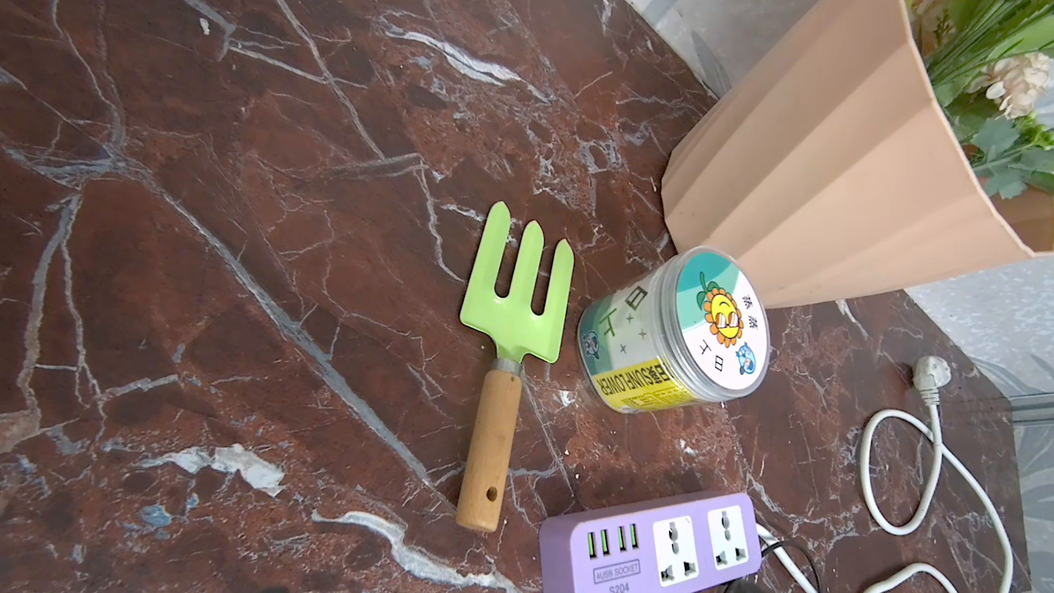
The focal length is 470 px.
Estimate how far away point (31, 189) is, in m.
0.20
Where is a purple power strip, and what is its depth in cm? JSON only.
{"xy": [627, 558], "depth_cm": 26.9}
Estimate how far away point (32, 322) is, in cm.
19.0
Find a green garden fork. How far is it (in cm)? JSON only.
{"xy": [524, 333], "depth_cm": 29.6}
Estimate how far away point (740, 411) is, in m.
0.40
